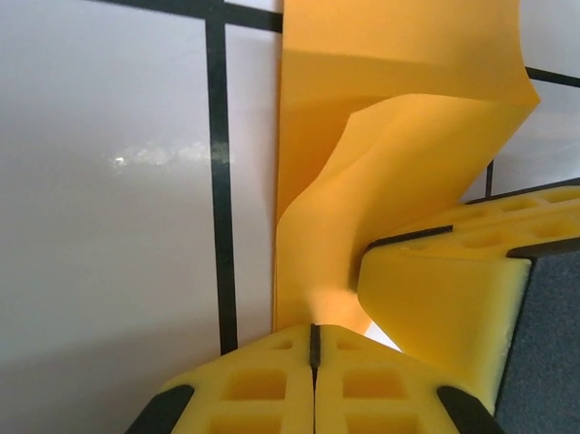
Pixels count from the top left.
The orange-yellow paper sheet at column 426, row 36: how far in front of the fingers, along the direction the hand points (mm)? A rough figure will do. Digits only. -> 46
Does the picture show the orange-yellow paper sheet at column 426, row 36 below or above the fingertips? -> Above.
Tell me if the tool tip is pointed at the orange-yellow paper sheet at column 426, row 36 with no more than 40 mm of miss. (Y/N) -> N.
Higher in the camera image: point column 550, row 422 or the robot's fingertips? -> The robot's fingertips.
